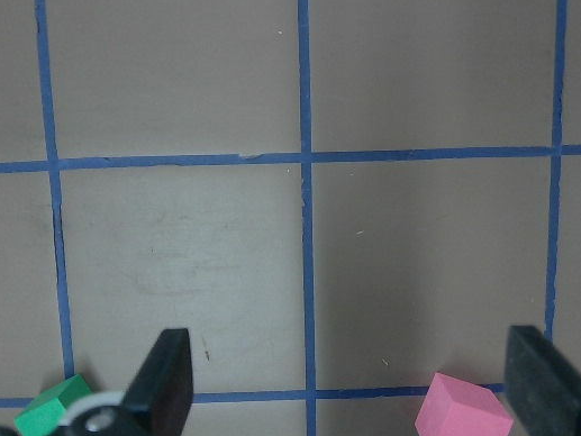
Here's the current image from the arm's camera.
camera range to pixel (580,162):
19 inches
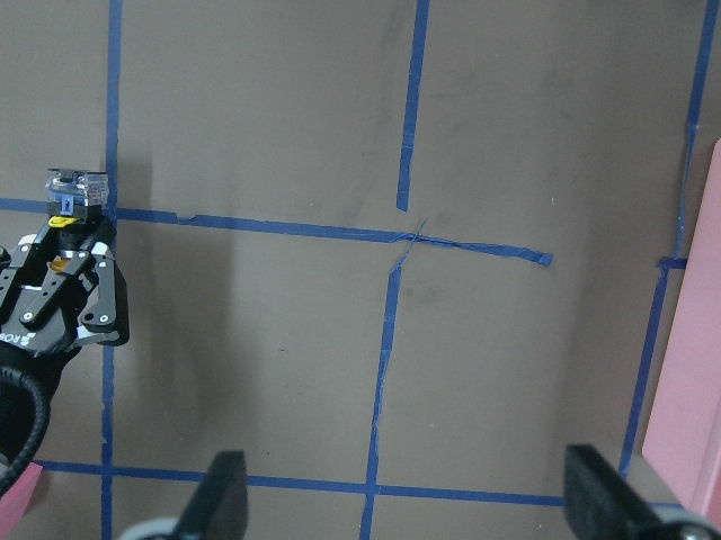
camera range to pixel (608,289):
18 inches
